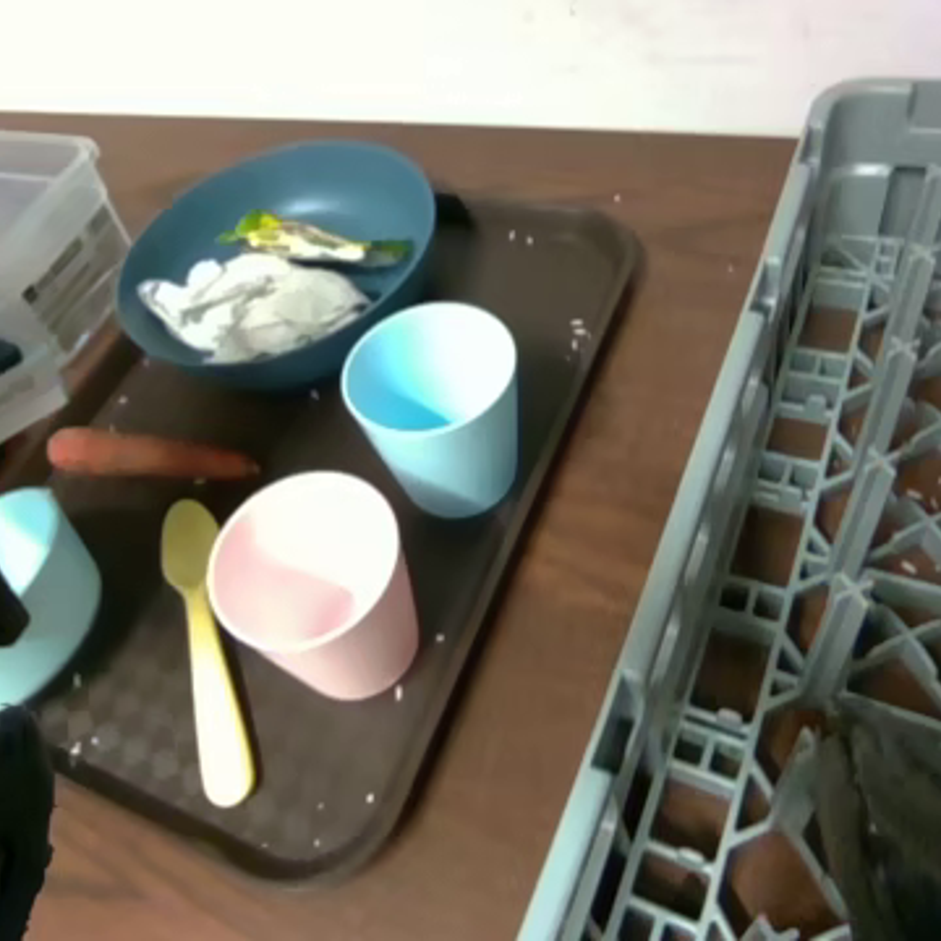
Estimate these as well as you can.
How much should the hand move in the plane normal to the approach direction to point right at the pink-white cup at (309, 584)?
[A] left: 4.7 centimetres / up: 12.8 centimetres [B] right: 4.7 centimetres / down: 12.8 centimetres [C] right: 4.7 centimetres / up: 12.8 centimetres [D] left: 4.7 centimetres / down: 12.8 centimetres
D
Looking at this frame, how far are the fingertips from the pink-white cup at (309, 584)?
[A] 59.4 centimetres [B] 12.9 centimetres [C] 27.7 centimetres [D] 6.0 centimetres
C
